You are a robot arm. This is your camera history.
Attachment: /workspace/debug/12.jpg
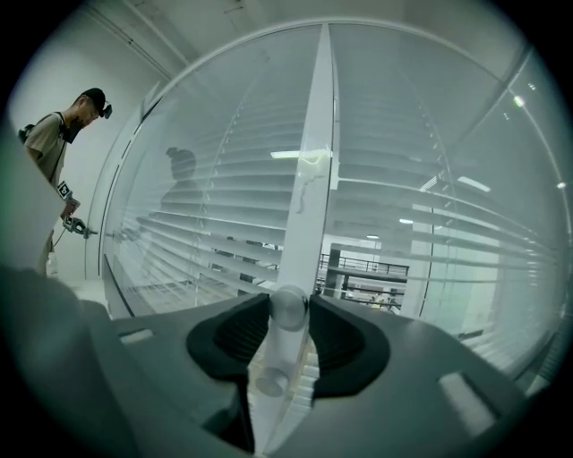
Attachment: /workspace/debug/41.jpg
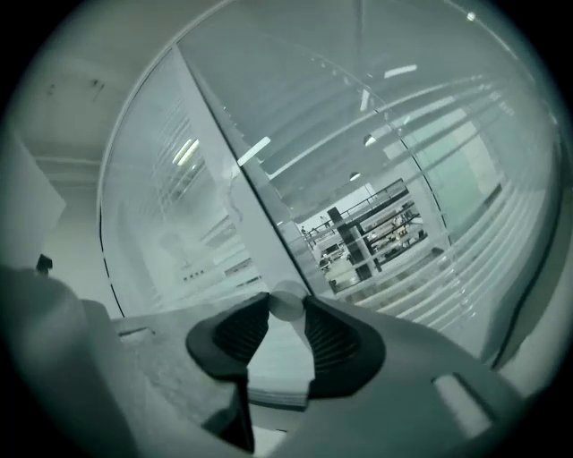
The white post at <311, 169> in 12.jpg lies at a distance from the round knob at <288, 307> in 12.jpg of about 12.9 centimeters.
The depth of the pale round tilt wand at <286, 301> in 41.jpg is 10.5 centimeters.
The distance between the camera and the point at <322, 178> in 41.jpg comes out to 12.6 centimeters.
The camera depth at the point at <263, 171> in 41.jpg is 13.8 centimeters.
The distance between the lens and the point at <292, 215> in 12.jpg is 12.3 centimeters.
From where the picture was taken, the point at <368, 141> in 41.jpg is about 10.9 centimeters away.
